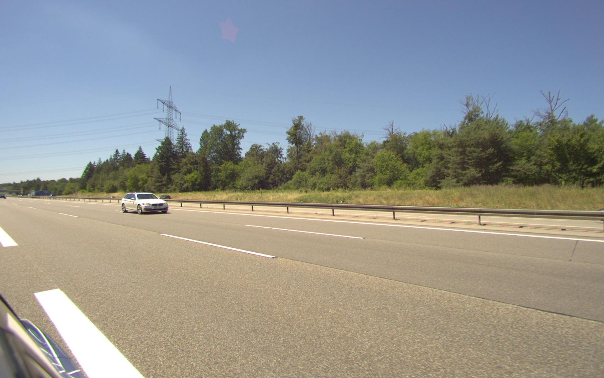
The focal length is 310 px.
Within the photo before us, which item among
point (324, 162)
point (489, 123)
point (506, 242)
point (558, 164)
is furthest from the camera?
point (324, 162)

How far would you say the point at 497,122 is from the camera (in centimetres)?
4769

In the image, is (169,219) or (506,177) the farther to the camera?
(506,177)

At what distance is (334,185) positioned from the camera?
6584 cm

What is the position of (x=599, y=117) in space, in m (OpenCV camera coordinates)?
(45.05, -10.21, 46.79)

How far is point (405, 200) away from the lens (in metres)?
39.3

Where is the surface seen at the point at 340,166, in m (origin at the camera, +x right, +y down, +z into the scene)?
(10.53, -5.13, 77.23)

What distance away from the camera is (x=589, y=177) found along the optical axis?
3654cm

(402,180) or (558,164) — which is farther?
(402,180)

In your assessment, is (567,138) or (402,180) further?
(402,180)

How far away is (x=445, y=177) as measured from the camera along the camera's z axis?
59.8m

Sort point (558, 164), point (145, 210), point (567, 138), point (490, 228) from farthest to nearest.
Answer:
point (558, 164), point (567, 138), point (145, 210), point (490, 228)

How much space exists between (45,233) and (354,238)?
38.2 feet

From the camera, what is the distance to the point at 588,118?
156 feet

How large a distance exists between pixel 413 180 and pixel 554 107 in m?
31.4

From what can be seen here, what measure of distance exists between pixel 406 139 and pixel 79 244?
2955 inches

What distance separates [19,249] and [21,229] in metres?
6.85

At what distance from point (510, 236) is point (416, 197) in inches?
1197

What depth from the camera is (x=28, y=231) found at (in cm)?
1254

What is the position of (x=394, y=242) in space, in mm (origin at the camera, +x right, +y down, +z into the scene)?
(2801, 1517, 9072)

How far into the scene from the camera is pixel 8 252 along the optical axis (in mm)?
8051

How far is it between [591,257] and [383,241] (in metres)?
4.55

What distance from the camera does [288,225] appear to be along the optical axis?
13914 millimetres
